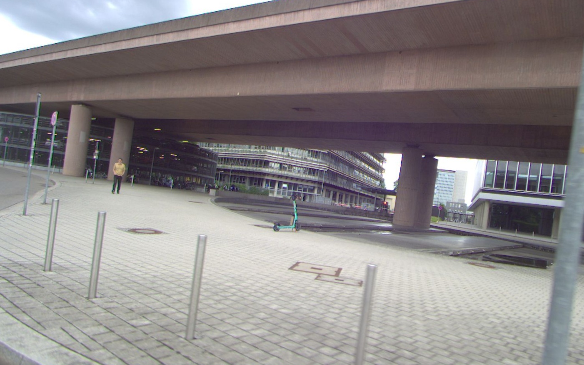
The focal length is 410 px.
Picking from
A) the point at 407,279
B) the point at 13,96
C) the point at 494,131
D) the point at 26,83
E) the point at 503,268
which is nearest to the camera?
the point at 407,279

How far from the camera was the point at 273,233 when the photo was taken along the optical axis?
13.3 metres

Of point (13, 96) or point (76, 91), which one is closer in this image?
point (76, 91)

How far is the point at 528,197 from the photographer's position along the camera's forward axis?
58241 millimetres

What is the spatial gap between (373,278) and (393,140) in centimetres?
3330

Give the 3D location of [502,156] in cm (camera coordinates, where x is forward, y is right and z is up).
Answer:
(3698, 1988, 238)

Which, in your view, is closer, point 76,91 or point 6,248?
point 6,248

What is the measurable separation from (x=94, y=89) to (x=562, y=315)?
4709cm

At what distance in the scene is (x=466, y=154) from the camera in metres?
39.3

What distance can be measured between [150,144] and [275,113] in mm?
29590

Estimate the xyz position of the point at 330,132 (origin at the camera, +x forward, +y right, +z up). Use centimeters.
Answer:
(4412, 415, 513)

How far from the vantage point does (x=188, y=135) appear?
6183 cm

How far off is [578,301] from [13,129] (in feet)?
213

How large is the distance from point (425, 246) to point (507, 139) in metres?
22.3

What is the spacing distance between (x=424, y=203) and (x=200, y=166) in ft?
120

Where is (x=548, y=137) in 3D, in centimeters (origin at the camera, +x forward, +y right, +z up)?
(3101, 2044, 349)

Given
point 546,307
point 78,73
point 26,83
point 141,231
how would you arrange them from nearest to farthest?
point 546,307
point 141,231
point 78,73
point 26,83

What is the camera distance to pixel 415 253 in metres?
12.5

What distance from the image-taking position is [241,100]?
32.2 metres

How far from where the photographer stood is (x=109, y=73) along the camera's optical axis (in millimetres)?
41853

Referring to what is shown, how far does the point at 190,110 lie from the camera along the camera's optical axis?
40.3 metres

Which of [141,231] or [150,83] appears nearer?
[141,231]

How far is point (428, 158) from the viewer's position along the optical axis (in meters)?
41.9
